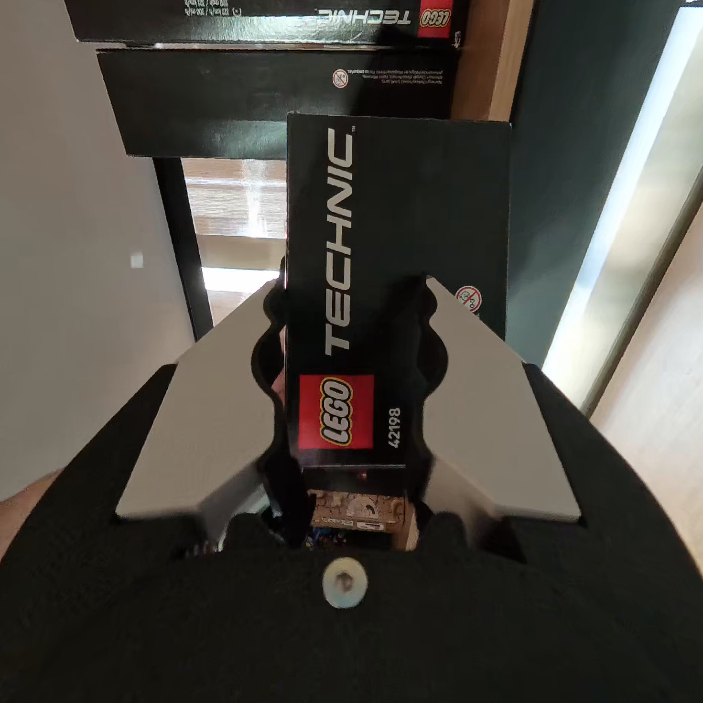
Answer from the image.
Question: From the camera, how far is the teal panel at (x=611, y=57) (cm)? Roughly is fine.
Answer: 15cm

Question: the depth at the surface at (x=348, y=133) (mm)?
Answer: 127mm

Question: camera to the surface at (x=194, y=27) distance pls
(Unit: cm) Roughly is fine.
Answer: 23cm

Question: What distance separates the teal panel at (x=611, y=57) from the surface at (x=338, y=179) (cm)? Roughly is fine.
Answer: 13cm

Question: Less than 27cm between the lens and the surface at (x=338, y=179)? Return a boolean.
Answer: true

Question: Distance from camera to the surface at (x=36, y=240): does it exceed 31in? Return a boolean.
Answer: false

